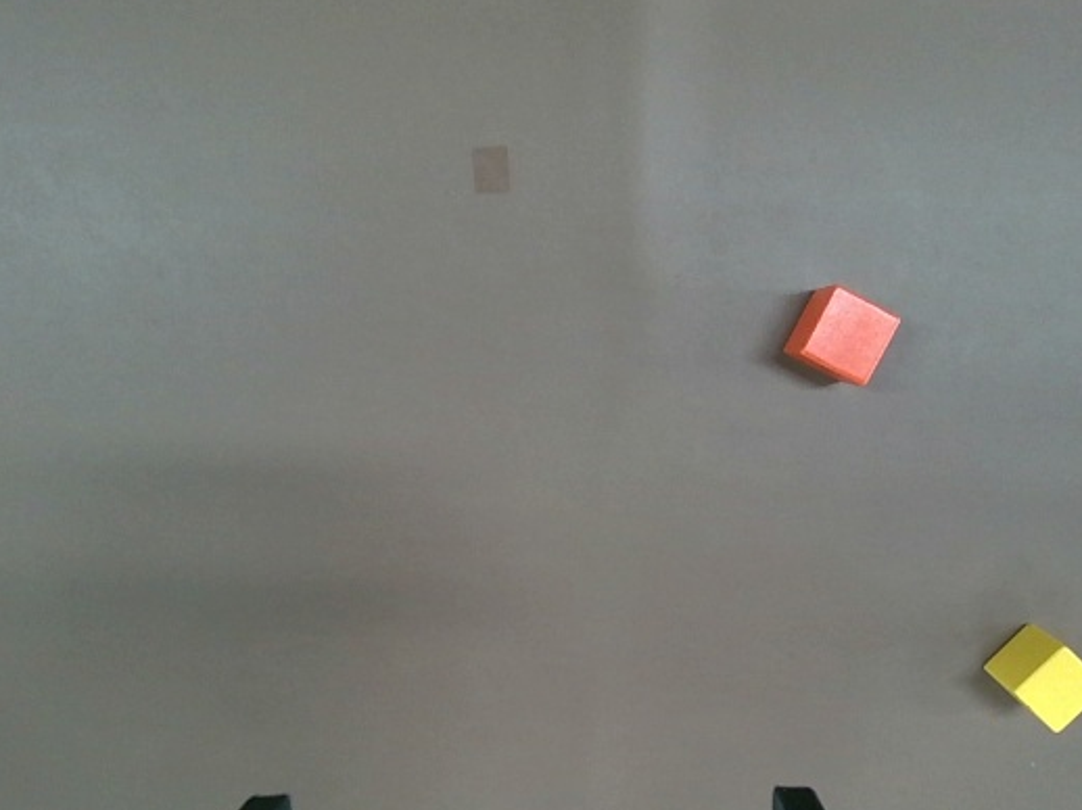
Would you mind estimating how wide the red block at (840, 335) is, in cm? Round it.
6 cm
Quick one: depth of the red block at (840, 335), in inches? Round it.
20 in
